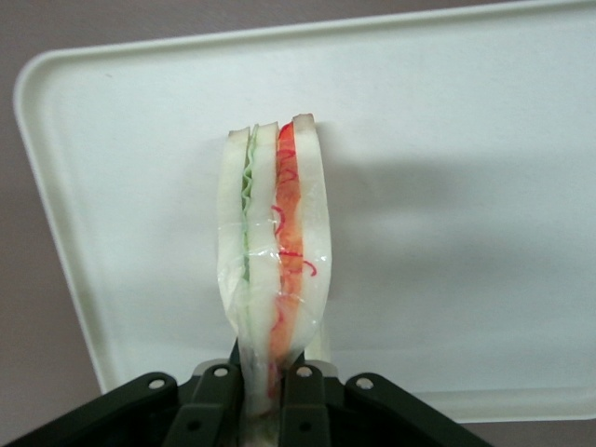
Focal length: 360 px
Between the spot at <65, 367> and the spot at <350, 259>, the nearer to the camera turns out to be the spot at <350, 259>.
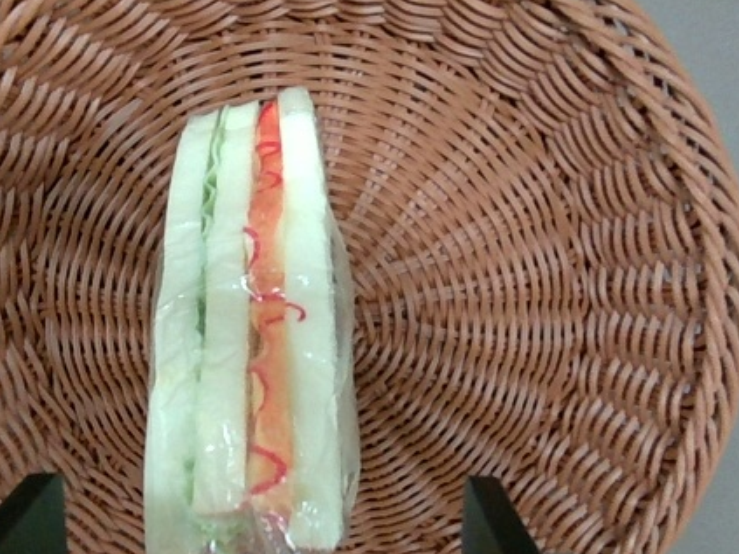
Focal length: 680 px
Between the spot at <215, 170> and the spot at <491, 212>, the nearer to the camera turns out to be the spot at <215, 170>.
